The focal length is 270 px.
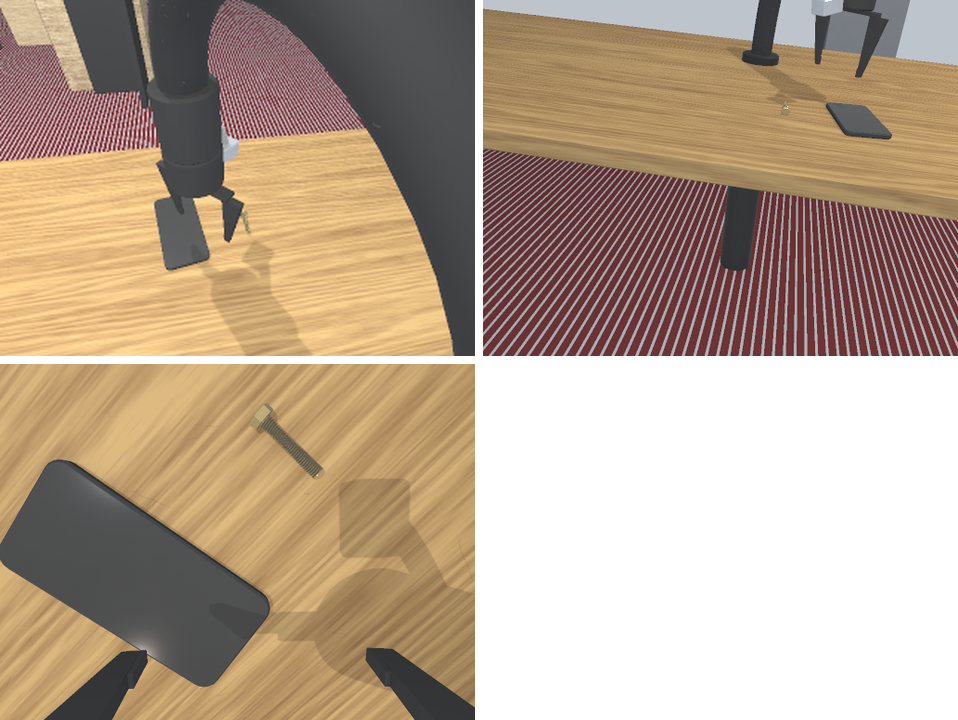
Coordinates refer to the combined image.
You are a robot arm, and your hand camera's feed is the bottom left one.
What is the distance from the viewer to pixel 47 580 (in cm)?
15.6

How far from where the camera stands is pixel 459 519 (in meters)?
0.16

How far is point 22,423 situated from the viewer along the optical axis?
148 millimetres

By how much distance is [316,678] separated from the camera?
0.18 meters

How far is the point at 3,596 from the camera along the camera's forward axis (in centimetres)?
16.6

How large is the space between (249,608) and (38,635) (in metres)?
0.14

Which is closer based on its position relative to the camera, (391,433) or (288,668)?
(391,433)

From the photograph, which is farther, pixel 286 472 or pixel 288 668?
pixel 288 668

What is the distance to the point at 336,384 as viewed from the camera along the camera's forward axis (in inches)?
5.76

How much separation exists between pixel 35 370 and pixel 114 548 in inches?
4.08

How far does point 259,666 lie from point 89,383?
0.20 metres

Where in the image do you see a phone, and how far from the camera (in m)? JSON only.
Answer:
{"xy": [131, 574], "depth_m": 0.156}

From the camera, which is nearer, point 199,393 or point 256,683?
point 199,393

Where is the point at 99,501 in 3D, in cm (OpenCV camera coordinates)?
(-7.7, -2.3, 14.8)

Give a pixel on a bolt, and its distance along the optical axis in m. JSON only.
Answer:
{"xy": [284, 440], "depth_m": 0.143}

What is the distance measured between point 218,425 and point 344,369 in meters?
0.07

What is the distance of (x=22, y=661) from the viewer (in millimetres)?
174

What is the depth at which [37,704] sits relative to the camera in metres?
0.18

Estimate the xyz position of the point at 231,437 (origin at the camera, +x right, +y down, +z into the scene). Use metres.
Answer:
(-0.004, -0.059, 0.151)
